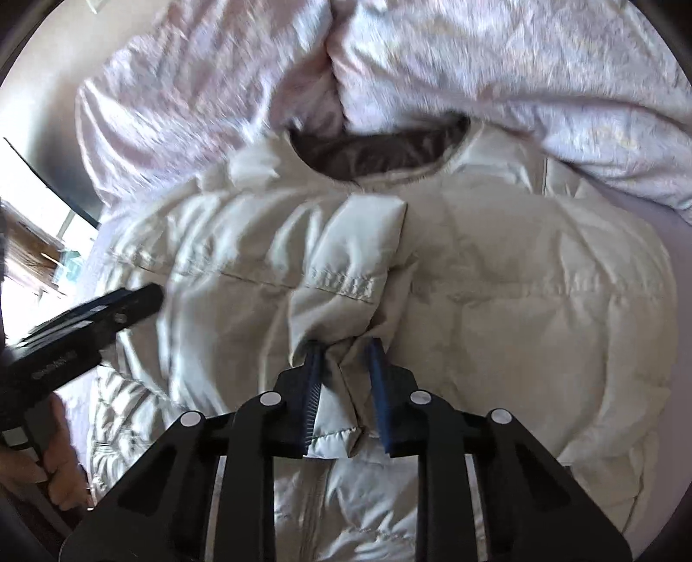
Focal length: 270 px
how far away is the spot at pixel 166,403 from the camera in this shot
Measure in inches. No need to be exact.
The spot at pixel 166,403 sits about 6 in away.
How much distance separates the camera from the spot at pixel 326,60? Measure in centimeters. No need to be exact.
Maybe 21 cm.
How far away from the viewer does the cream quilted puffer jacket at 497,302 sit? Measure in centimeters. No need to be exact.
13 cm from the camera.
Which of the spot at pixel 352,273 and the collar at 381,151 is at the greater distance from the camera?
I think the collar at 381,151.
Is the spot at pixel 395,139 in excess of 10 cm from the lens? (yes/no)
yes
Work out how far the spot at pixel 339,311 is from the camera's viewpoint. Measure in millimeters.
Roughly 118 mm from the viewpoint.
